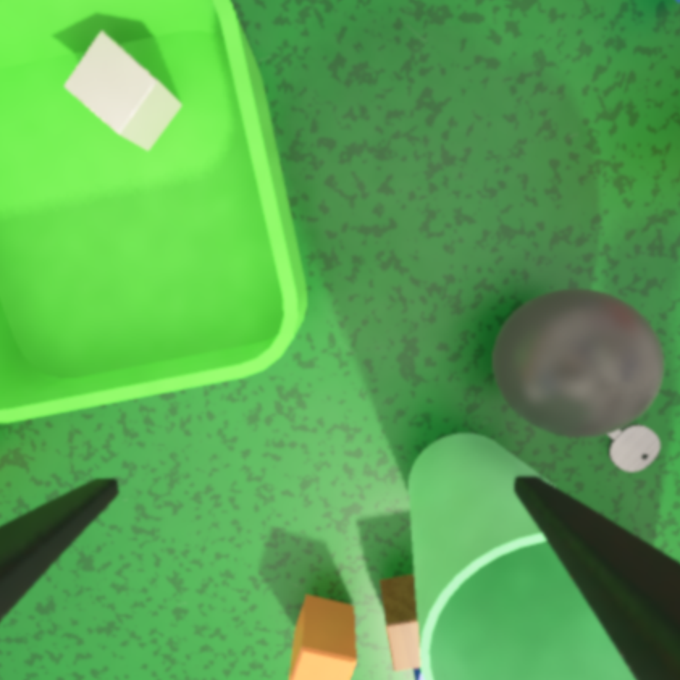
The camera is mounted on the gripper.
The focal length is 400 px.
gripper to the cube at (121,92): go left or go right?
Pretty sure it's left.
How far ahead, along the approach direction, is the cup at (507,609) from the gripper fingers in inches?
Something like 2.6 in.
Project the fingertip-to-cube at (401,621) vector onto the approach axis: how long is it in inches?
Still 3.4 in.
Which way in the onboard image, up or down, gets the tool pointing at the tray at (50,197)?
Go up to aim at the tray at (50,197).
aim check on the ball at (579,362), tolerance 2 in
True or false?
false
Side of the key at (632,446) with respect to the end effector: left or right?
The key at (632,446)? right.
